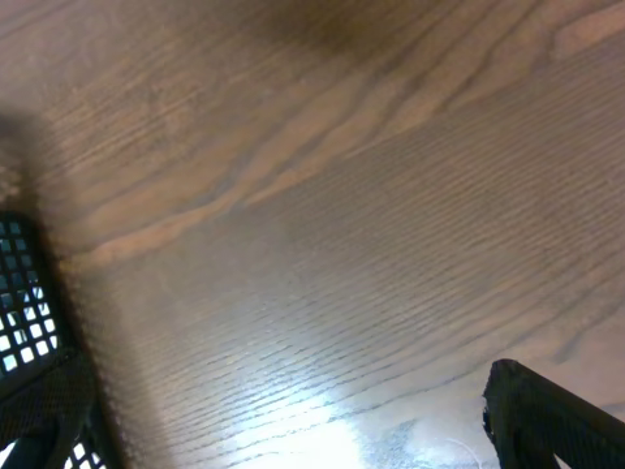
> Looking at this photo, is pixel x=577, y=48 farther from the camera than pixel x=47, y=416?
Yes.
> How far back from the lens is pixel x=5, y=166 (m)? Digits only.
0.304
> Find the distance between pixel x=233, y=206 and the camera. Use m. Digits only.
0.294
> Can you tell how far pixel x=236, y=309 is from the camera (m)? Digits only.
0.298
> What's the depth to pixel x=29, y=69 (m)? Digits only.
0.299
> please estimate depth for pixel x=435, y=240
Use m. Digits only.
0.286
